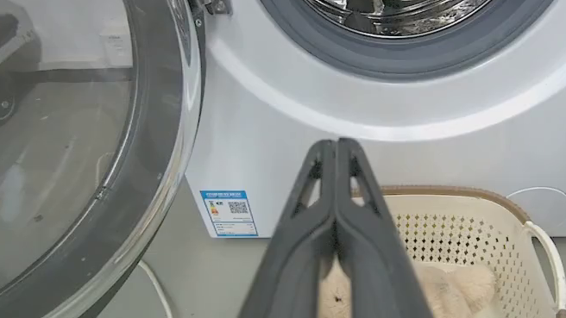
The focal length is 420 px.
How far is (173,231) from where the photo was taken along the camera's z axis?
0.791 metres

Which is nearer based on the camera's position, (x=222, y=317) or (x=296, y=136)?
(x=296, y=136)

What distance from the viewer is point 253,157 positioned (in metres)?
0.583

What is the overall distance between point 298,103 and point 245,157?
0.110 meters

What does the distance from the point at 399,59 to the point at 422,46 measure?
3.1 cm

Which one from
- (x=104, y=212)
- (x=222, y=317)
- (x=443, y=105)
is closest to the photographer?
(x=104, y=212)

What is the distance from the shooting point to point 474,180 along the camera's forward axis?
0.551 m

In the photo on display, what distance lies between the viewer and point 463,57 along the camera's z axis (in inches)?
17.80

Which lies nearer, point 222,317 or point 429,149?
point 429,149

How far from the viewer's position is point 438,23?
46.9 centimetres

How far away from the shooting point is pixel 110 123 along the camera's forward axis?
0.366 m

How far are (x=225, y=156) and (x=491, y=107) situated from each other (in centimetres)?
35.0

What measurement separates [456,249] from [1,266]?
0.530 metres

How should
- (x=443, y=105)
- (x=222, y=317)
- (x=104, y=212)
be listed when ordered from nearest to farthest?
(x=104, y=212) → (x=443, y=105) → (x=222, y=317)

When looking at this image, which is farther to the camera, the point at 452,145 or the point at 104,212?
the point at 452,145

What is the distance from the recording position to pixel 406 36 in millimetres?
488

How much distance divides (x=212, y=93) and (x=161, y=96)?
0.170m

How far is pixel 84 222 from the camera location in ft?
1.205

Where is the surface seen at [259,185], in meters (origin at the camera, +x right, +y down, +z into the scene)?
(-0.034, 0.038, 0.619)

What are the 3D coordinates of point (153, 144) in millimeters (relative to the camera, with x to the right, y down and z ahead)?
(-103, -12, 356)

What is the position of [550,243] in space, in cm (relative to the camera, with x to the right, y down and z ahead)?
(30.0, 9.8, 44.7)

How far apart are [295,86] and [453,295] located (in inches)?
12.48

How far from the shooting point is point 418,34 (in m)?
0.478
